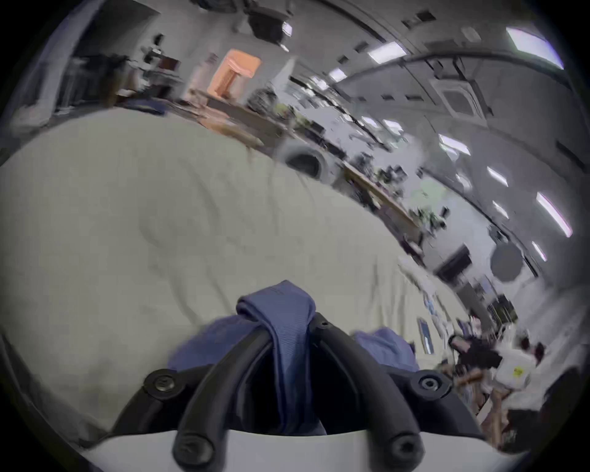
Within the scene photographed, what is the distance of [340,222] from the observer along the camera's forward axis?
73.4cm

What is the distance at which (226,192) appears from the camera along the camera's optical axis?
0.43m

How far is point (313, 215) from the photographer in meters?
0.63

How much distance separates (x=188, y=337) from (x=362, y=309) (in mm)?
381

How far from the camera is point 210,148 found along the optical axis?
575 millimetres

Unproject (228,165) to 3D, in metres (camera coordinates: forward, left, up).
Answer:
(0.550, 0.234, 0.247)

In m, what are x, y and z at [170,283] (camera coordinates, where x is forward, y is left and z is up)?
(0.198, 0.173, -0.065)

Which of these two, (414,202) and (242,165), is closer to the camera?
(242,165)

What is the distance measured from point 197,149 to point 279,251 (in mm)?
480

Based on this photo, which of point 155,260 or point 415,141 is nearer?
point 155,260

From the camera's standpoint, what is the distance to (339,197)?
3.551 feet

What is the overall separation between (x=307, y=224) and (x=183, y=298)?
42.1cm

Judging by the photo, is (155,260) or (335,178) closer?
(155,260)

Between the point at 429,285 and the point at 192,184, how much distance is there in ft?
3.91

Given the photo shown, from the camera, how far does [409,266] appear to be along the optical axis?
0.79 m

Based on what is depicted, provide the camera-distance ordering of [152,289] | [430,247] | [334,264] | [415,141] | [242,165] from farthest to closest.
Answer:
1. [415,141]
2. [430,247]
3. [242,165]
4. [334,264]
5. [152,289]

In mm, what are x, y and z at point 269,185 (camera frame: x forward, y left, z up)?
(616, 92, 187)

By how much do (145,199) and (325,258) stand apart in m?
0.45

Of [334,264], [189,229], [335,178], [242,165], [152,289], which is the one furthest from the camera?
[335,178]

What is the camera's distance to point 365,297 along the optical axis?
1.433 ft

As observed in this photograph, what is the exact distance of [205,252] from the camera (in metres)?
0.27

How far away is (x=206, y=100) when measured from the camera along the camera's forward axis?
1.11m

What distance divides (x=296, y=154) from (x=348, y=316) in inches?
57.54
